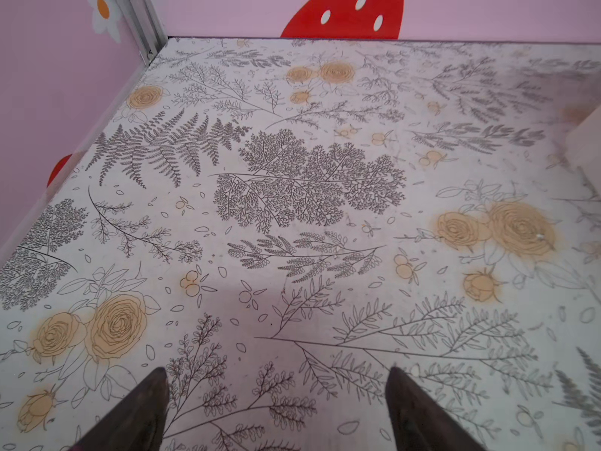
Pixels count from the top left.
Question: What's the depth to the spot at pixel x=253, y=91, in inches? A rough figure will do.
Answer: approx. 11 inches

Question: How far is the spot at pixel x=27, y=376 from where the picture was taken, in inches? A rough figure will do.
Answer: approx. 5 inches

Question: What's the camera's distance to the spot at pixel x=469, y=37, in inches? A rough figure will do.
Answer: approx. 14 inches

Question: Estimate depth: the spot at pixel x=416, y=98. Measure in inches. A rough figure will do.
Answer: approx. 10 inches

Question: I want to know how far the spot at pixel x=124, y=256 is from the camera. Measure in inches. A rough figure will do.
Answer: approx. 7 inches

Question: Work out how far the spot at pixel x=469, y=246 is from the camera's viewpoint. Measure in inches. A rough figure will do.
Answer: approx. 7 inches

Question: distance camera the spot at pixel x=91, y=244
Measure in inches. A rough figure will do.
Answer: approx. 7 inches

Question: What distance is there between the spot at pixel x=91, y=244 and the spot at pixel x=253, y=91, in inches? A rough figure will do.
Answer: approx. 8 inches

